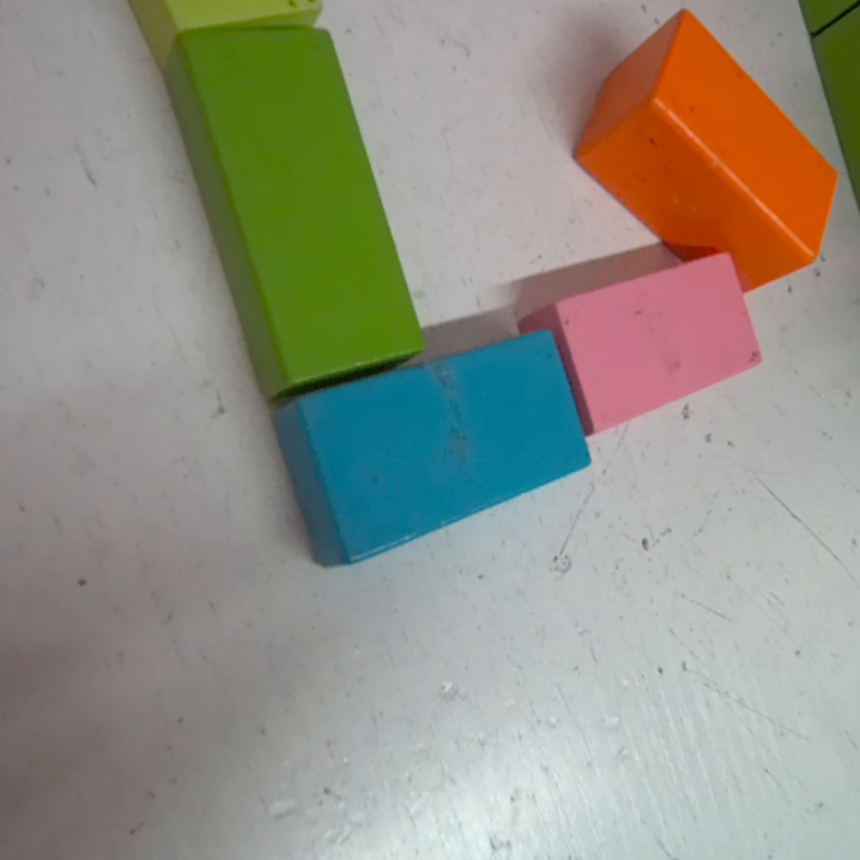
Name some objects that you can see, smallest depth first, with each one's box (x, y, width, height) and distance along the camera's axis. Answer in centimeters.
- blue block: [275, 332, 314, 233], 14.5 cm
- orange block: [576, 11, 262, 278], 18.1 cm
- pink block: [520, 253, 242, 181], 18.1 cm

